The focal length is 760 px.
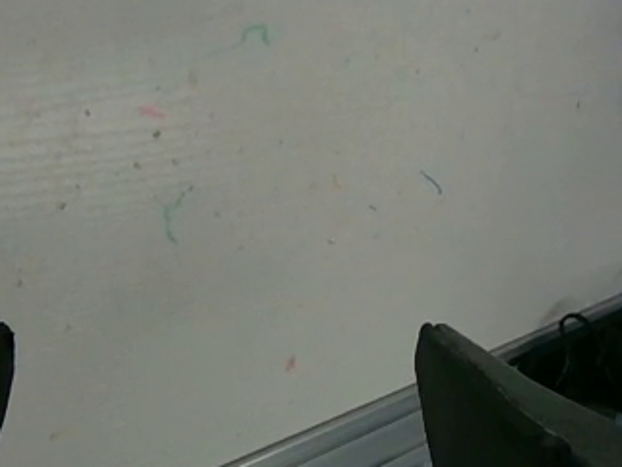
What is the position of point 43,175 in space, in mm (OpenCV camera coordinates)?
(-108, -23, 298)

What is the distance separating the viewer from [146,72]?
0.31 meters

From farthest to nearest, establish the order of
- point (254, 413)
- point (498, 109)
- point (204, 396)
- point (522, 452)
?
1. point (498, 109)
2. point (254, 413)
3. point (204, 396)
4. point (522, 452)

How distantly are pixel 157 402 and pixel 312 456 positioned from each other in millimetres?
120

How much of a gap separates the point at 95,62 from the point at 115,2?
0.03 metres

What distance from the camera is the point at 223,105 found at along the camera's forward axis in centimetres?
33.9

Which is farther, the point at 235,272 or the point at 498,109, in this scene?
the point at 498,109

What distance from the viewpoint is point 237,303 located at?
0.38 metres

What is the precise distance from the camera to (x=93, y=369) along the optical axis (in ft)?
1.12

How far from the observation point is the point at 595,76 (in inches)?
19.97

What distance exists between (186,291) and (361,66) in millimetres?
142

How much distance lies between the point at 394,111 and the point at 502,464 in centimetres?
31.8

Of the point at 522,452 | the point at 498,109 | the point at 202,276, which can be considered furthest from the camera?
the point at 498,109

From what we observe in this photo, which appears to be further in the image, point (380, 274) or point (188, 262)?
point (380, 274)

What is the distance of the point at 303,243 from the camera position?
1.300 feet

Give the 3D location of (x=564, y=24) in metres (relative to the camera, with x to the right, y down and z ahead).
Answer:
(0.157, -0.130, 0.470)

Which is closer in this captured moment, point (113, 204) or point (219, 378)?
point (113, 204)

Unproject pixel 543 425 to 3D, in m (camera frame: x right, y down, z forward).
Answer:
(0.029, 0.024, 0.097)

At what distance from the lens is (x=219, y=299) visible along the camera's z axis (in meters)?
0.37

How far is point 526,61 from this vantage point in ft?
1.50

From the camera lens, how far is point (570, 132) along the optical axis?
1.670 ft

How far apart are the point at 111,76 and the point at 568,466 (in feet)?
0.85

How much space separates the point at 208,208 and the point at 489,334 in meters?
0.26
